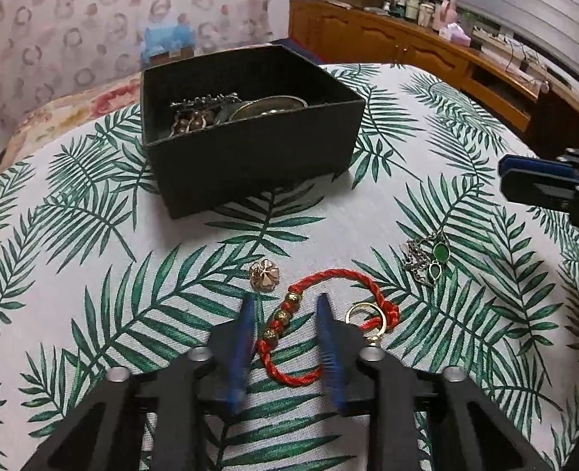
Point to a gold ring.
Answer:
(366, 318)

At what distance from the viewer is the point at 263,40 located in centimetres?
176.5

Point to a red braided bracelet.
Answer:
(323, 282)

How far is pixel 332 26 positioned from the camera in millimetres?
1445

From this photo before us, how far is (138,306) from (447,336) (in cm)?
16.5

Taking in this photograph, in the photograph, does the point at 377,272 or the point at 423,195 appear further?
the point at 423,195

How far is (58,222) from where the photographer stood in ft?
0.498

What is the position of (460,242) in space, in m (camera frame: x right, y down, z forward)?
(0.116, 0.005, 0.163)

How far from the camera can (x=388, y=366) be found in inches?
2.86

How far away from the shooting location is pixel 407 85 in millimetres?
315

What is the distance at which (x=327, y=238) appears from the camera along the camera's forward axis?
0.158 meters

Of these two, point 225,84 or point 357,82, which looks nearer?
point 225,84

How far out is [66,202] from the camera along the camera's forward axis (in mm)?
163

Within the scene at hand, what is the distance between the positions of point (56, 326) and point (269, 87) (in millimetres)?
254

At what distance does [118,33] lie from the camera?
1203 mm

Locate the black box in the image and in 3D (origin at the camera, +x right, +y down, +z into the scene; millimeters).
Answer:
[242,152], at (-25, -44, 141)

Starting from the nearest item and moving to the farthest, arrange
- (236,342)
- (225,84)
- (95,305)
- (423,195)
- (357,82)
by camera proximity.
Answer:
(236,342)
(95,305)
(423,195)
(225,84)
(357,82)

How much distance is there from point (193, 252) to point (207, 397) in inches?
3.72

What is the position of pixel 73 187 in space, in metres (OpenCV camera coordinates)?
(-0.176, -0.039, 0.172)

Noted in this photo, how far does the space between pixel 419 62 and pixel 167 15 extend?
1635 millimetres
